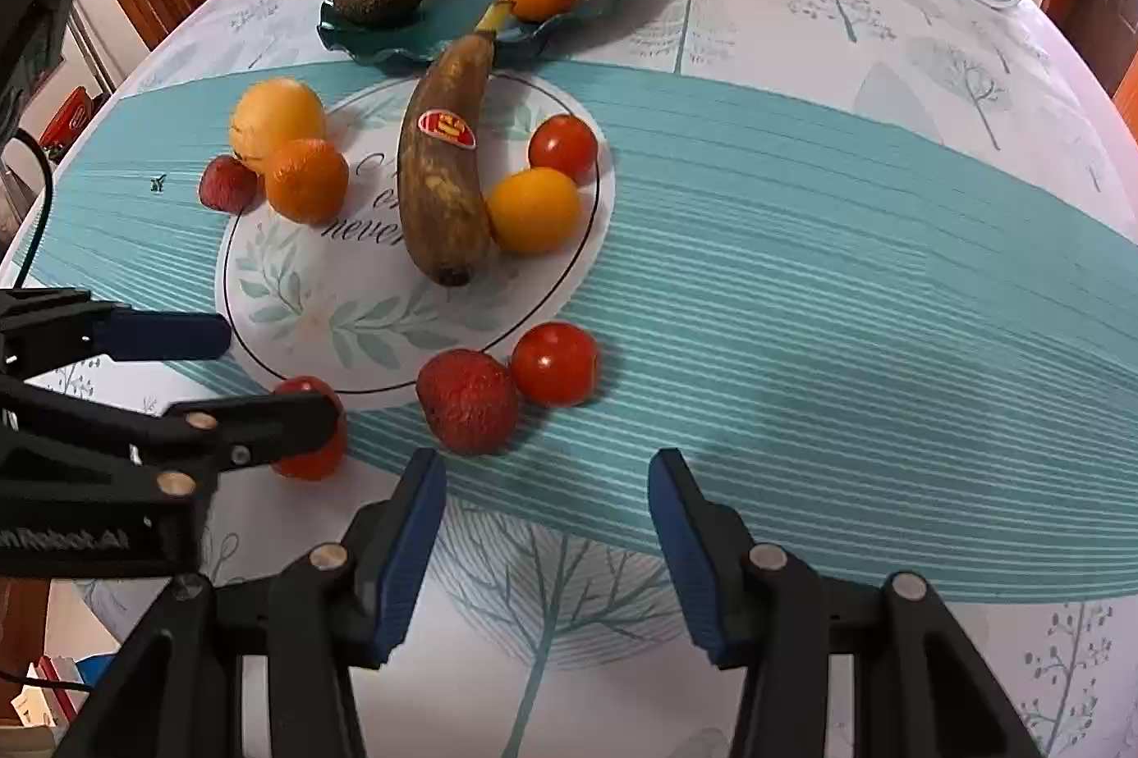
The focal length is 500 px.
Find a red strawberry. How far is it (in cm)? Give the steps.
Pixel: (464, 388)
Endpoints: (450, 350), (489, 452)
Span in the image = √((489 − 450)² + (452 − 350)²) = 109 px
Actual span ≈ 3.3 cm
Depth = focal length × actual span / span in the image = 500 × 3.3 / 109 = 15.1 cm
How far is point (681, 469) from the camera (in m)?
0.105
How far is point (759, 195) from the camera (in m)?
0.196
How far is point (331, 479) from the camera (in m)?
0.164
